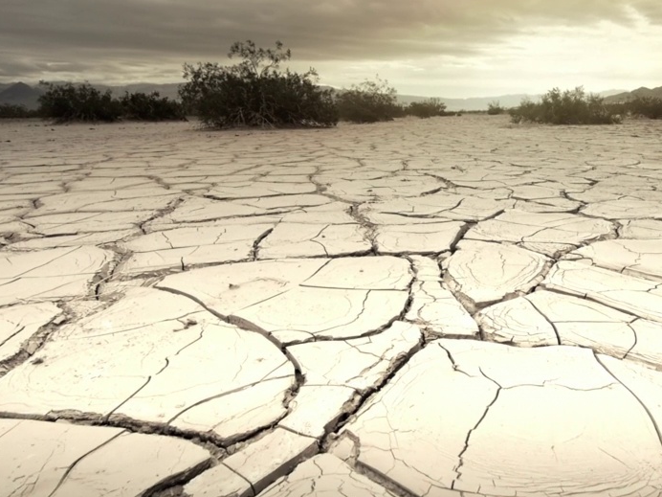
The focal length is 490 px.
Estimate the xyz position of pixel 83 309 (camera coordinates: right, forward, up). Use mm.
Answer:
(-796, 1889, -204)

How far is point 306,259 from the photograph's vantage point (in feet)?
7.32

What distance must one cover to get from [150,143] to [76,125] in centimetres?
596

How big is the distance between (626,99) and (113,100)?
48.8 ft

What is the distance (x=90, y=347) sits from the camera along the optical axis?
1.62 meters

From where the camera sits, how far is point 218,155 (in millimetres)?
6396

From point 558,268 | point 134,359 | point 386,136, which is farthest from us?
point 386,136

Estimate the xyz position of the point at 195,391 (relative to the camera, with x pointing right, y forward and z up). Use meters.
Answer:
(-0.32, 1.33, -0.35)

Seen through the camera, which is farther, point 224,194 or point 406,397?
point 224,194

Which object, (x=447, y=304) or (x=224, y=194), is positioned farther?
(x=224, y=194)

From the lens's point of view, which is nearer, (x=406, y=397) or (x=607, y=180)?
(x=406, y=397)

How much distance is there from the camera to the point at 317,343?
150cm

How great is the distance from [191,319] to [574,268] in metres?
1.43

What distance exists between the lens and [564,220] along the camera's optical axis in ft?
8.39

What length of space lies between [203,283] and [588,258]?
5.16ft

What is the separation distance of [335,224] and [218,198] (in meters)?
1.20

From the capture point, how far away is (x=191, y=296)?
1.93 m

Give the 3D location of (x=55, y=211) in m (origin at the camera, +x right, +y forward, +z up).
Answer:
(-1.62, 3.46, 0.23)

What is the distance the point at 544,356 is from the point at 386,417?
1.60 feet

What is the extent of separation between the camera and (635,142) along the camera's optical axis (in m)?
6.41

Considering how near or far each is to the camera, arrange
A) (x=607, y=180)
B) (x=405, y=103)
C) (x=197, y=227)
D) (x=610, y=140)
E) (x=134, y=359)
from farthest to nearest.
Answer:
(x=405, y=103), (x=610, y=140), (x=607, y=180), (x=197, y=227), (x=134, y=359)

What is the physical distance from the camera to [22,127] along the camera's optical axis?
41.9ft

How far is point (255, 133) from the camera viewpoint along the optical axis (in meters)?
9.85
